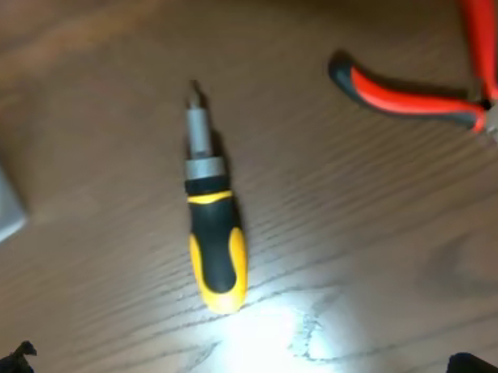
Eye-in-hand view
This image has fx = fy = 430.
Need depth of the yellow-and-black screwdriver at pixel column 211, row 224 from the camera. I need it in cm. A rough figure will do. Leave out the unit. 22
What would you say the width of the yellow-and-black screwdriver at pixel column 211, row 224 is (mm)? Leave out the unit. 25
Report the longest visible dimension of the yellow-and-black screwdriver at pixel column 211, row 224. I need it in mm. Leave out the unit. 116
